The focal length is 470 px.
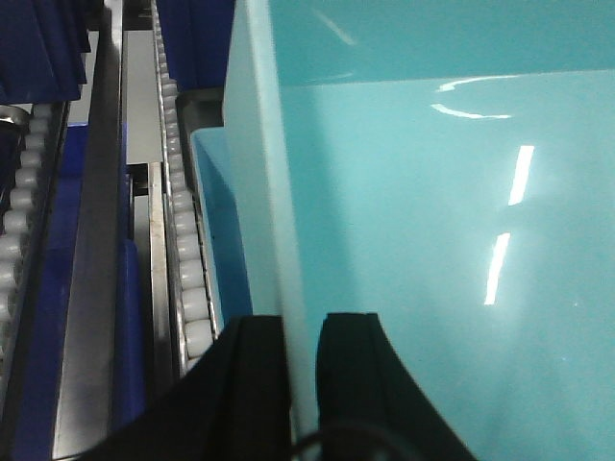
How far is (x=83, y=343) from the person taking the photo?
37.8 centimetres

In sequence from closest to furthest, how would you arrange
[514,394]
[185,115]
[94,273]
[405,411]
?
1. [405,411]
2. [514,394]
3. [94,273]
4. [185,115]

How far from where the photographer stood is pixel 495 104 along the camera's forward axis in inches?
9.33

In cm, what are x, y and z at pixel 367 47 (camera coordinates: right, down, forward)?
(3.3, -7.6, 22.4)

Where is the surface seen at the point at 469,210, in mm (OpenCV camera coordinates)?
(81, 1, 222)

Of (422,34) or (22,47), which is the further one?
(22,47)

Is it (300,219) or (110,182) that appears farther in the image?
(110,182)

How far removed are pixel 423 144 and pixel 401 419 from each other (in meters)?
0.172

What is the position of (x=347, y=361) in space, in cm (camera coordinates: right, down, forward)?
(0.9, 2.8, 8.8)

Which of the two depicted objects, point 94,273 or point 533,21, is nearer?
point 533,21

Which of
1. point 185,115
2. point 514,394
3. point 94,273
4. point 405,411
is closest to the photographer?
point 405,411

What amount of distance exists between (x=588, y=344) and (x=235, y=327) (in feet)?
0.621

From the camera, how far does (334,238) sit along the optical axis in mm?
213

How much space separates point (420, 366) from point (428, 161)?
0.092m

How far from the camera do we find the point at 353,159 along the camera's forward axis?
0.730 feet

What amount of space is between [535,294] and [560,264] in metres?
0.021

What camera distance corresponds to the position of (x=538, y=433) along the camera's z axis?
8.00 inches

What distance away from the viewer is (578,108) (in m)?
0.245

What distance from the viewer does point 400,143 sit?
225 millimetres

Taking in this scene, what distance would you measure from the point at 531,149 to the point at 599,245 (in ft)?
0.187

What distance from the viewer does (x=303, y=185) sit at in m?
0.218

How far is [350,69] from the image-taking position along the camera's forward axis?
229mm

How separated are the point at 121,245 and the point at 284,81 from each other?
0.302 metres
